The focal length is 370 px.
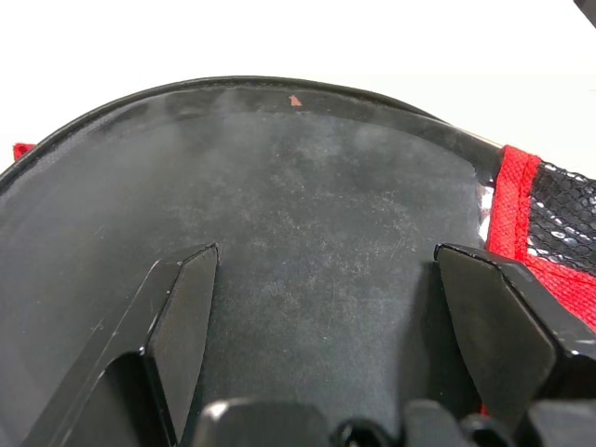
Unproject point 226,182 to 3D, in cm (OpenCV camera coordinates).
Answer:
(-2.4, -1.5, 12.7)

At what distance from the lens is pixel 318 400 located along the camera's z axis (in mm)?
88

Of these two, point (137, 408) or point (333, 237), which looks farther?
point (333, 237)

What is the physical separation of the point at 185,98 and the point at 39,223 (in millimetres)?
71

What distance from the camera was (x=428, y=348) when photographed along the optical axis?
0.095m

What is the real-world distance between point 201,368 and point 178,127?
0.300 ft

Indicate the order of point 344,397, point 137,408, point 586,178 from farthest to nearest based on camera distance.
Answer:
1. point 586,178
2. point 344,397
3. point 137,408

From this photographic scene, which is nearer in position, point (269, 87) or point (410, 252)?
point (410, 252)

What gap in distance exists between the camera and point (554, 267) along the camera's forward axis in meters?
0.107

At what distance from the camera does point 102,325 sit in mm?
63

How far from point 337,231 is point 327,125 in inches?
1.99

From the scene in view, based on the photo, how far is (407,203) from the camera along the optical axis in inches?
4.89

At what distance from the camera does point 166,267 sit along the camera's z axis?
7.9 cm

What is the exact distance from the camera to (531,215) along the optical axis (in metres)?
0.118

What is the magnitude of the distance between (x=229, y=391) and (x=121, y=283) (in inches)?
1.72

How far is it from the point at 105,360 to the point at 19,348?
0.054m

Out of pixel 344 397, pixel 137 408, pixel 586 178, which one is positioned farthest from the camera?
pixel 586 178

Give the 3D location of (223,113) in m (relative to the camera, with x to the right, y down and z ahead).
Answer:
(-0.030, -0.045, 0.146)

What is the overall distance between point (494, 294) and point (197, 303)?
6.5cm

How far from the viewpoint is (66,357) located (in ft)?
0.297

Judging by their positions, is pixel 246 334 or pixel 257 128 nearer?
pixel 246 334

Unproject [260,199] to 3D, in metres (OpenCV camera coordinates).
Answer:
(-0.013, -0.008, 0.123)

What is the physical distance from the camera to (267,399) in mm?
87
